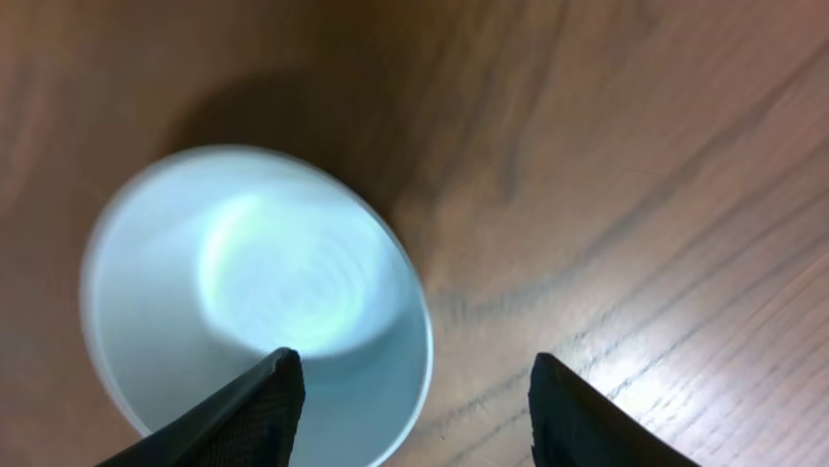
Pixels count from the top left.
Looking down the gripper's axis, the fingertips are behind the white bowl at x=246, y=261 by 0.087 meters.
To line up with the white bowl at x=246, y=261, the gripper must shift left.
